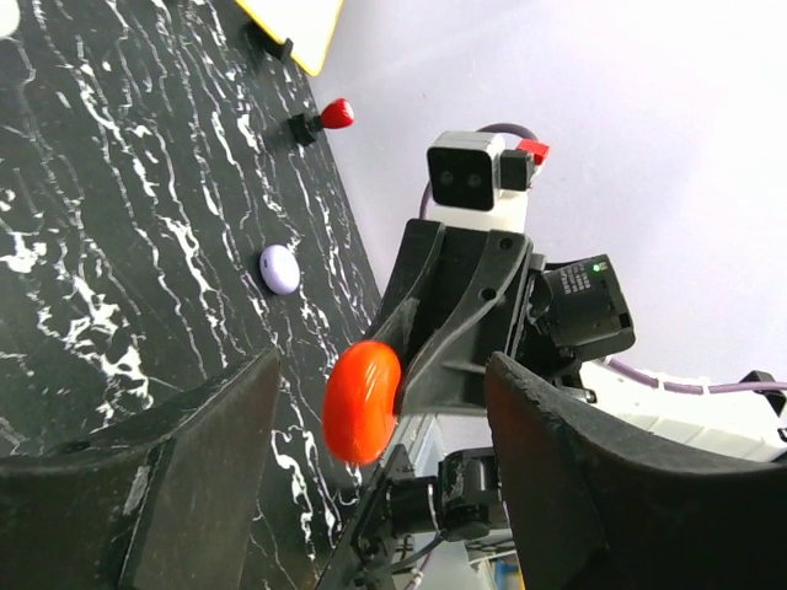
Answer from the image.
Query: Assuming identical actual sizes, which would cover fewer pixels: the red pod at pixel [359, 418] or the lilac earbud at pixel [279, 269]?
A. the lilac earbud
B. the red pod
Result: A
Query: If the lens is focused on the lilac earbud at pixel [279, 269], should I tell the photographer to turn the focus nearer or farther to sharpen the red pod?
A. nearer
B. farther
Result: A
